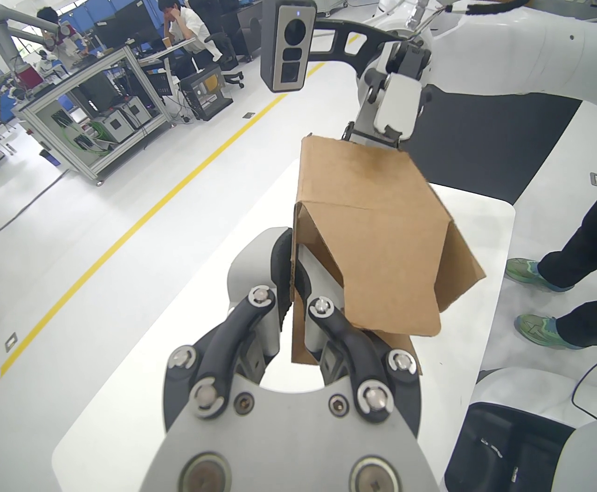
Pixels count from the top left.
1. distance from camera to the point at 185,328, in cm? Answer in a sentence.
The camera is separated from the point at 185,328 by 49.2 centimetres.
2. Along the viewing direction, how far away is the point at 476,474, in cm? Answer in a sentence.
Seen from the camera, the point at 476,474 lies at a depth of 51.9 centimetres.
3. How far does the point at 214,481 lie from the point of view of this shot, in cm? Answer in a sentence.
Looking through the camera, the point at 214,481 is about 5.2 centimetres away.
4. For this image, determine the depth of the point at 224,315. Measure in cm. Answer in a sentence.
The distance from the camera to the point at 224,315 is 48.9 centimetres.
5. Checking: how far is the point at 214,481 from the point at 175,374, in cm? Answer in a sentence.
The distance from the point at 214,481 to the point at 175,374 is 3.2 centimetres.
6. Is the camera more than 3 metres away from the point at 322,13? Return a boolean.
True
